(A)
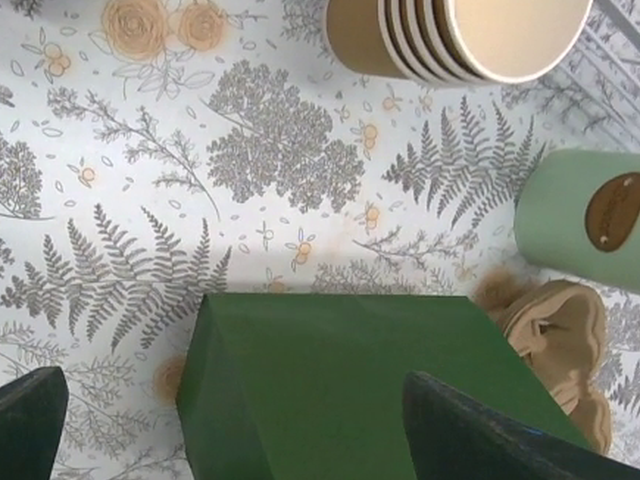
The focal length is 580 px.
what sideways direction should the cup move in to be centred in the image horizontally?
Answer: left
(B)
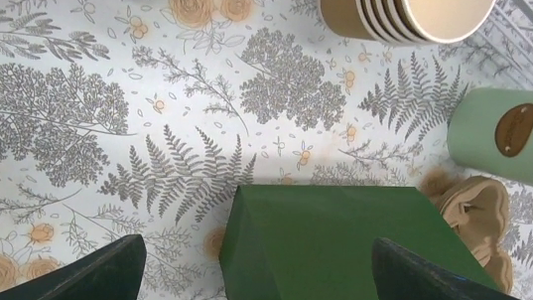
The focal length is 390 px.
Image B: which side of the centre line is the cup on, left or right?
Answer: right
